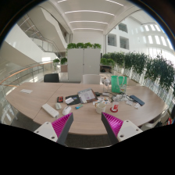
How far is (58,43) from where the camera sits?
16.566 feet

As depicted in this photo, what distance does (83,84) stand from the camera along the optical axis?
1.263 metres

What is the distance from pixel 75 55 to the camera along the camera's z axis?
2.872 metres

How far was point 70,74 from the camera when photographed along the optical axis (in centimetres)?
321.1

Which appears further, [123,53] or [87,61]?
[123,53]

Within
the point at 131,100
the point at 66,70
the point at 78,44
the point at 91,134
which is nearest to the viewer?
the point at 91,134

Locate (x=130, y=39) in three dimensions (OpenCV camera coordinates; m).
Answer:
(4.158, -4.616, 4.254)

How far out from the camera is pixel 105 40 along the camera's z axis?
6.052 metres

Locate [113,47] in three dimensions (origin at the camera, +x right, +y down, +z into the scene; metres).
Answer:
(2.784, -4.312, 6.079)

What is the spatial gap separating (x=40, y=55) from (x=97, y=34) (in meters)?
6.318

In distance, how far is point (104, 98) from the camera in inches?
34.30

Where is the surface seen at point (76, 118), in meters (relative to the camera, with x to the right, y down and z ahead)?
(-0.102, 0.272, 0.546)

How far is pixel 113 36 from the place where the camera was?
553.2 cm

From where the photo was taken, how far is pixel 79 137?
3.333 ft

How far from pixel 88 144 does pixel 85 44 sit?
356.7 centimetres

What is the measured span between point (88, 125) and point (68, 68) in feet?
9.924

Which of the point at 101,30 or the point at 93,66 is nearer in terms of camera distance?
the point at 93,66

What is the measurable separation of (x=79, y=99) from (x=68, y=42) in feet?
27.074

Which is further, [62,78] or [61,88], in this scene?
[62,78]

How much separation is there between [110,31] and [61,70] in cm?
636.0

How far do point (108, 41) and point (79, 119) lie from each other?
26.072 ft

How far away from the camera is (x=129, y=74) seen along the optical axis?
319.7 cm

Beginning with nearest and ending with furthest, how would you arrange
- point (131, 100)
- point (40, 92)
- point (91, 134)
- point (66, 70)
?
point (91, 134)
point (131, 100)
point (40, 92)
point (66, 70)
